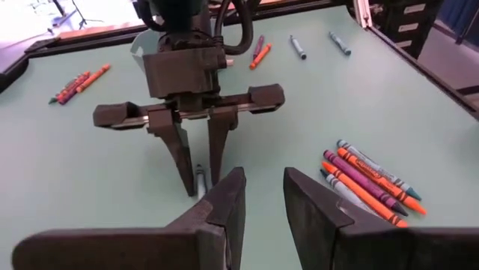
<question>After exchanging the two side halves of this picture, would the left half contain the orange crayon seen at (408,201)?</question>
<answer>Yes.</answer>
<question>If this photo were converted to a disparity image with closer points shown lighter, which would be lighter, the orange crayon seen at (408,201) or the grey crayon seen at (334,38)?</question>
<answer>The orange crayon.</answer>
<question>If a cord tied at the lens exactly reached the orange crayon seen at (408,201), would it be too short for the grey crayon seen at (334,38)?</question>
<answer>Yes.</answer>
